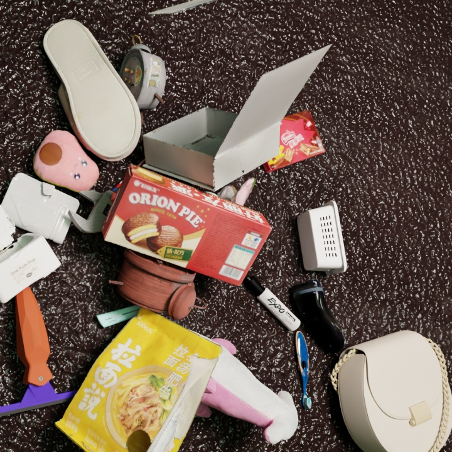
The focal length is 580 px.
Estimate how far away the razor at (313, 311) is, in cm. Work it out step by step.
Edge pixels: (301, 283), (332, 353)
True size across the view ≈ 13.7 cm
Size in the image = √((332 − 301)² + (353 − 283)²) = 77 px
Depth = focal length × true size / size in the image = 580 × 13.7 / 77 = 103.2 cm
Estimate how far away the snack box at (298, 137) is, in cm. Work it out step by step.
Edge pixels: (263, 167), (323, 146)
True size across the view ≈ 12.2 cm
Size in the image = √((323 − 263)² + (167 − 146)²) = 64 px
Depth = focal length × true size / size in the image = 580 × 12.2 / 64 = 110.6 cm
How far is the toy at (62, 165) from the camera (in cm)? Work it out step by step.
Edge pixels: (39, 145), (96, 182)
True size across the view ≈ 11.1 cm
Size in the image = √((96 − 39)² + (182 − 145)²) = 68 px
Depth = focal length × true size / size in the image = 580 × 11.1 / 68 = 94.7 cm
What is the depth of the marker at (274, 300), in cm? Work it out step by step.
Edge pixels: (245, 277), (297, 328)
True size across the view ≈ 12.9 cm
Size in the image = √((297 − 245)² + (328 − 277)²) = 73 px
Depth = focal length × true size / size in the image = 580 × 12.9 / 73 = 102.5 cm
